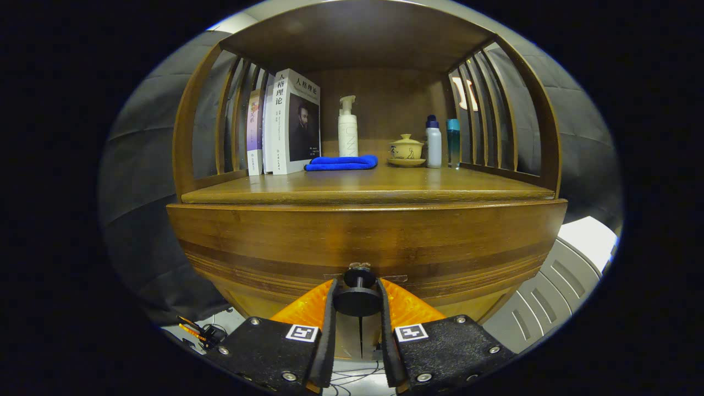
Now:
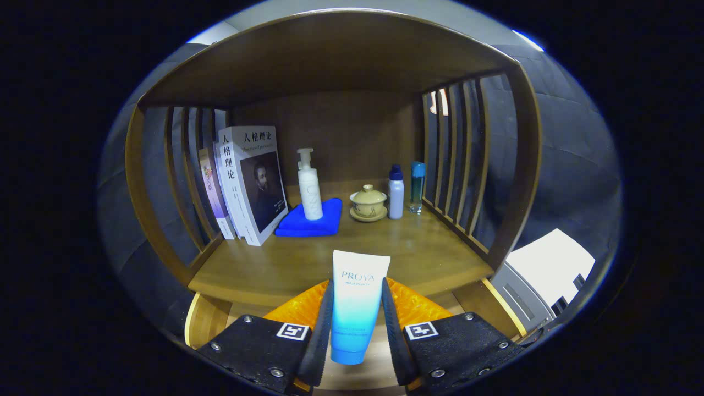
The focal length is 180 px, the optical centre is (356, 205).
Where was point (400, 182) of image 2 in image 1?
[437, 130]
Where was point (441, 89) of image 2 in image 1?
[460, 65]
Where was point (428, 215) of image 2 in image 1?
[467, 170]
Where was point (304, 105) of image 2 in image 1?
[347, 75]
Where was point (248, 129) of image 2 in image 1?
[301, 77]
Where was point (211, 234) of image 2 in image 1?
[236, 167]
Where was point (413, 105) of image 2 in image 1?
[442, 82]
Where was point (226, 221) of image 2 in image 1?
[257, 153]
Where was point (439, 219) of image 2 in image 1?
[479, 170]
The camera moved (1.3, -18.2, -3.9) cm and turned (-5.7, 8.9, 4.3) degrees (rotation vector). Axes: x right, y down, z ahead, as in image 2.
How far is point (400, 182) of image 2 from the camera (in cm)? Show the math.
In image 1: (437, 130)
Lens distortion: too large to triangulate
Depth by eye: about 38.1 cm
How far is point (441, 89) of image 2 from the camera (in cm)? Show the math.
In image 1: (460, 65)
Lens distortion: too large to triangulate
Depth by eye: about 29.3 cm
